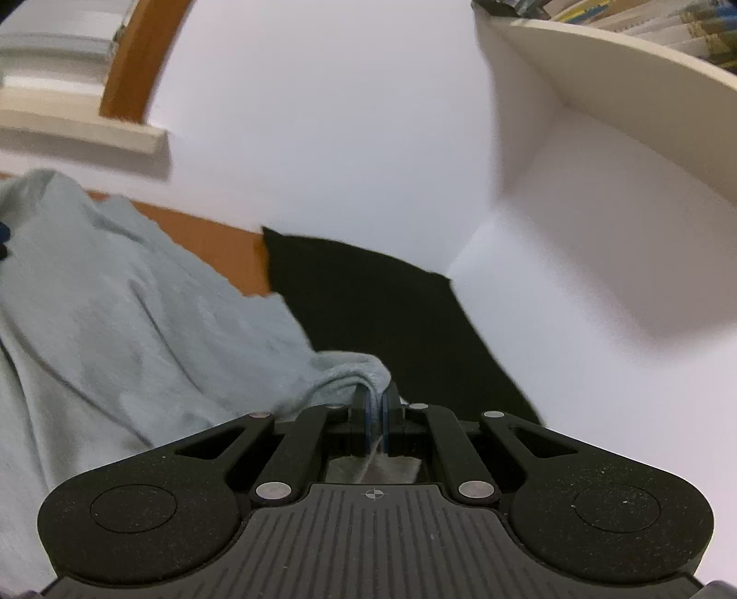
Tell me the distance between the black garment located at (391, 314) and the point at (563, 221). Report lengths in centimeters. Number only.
30.3
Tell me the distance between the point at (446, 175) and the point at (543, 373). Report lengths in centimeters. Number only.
34.1
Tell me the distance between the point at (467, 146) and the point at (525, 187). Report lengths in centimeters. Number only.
12.7
